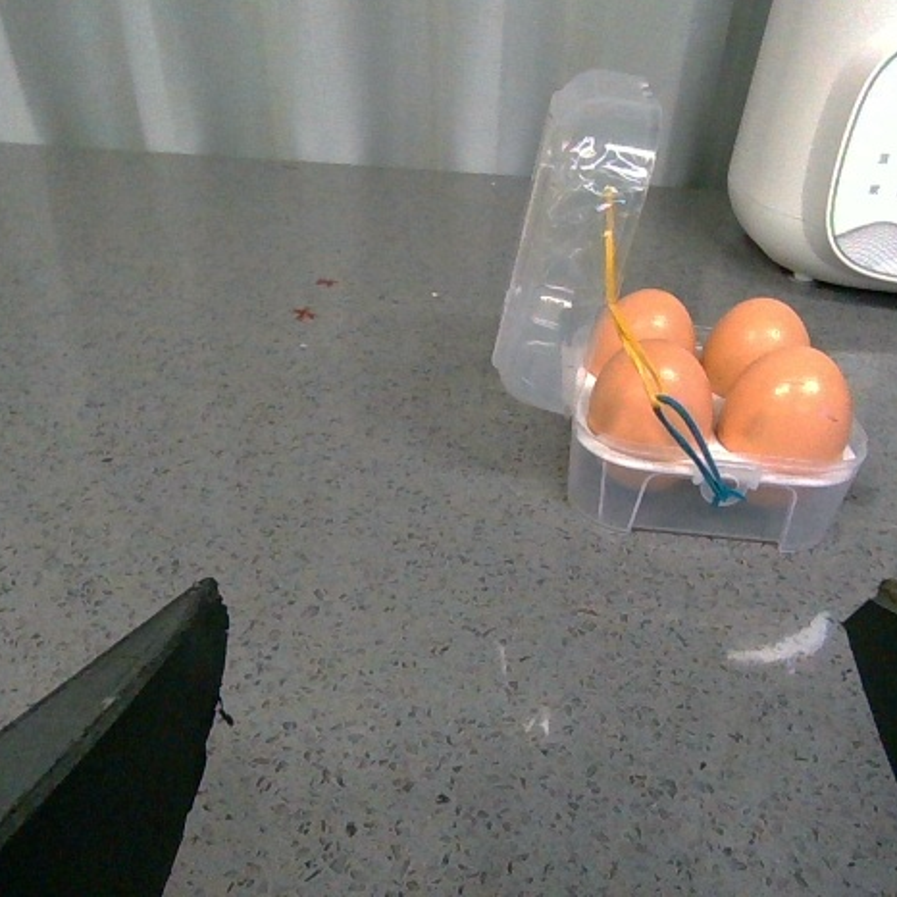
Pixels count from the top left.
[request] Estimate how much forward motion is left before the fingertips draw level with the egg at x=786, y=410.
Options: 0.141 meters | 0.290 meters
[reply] 0.141 meters
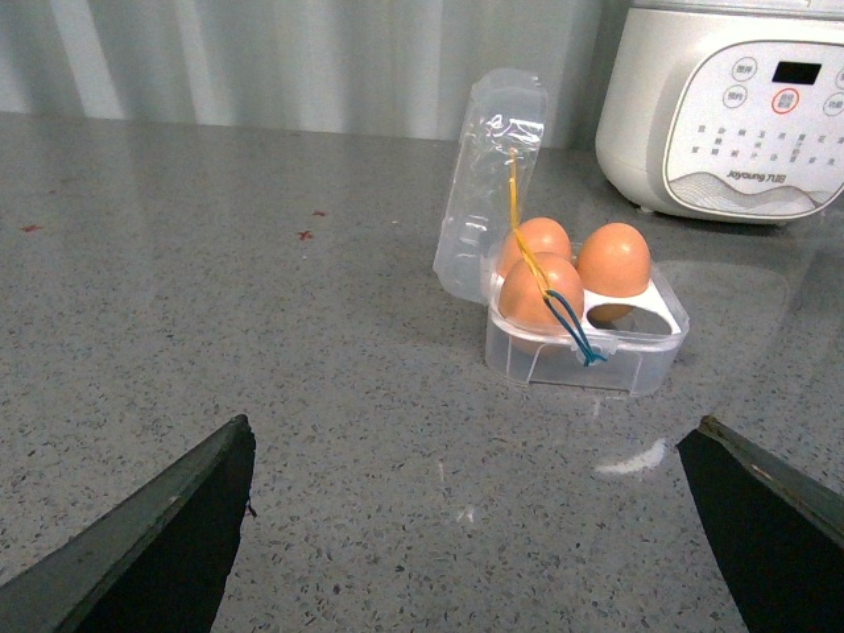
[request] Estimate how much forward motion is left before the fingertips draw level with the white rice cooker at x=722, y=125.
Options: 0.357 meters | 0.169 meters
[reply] 0.357 meters
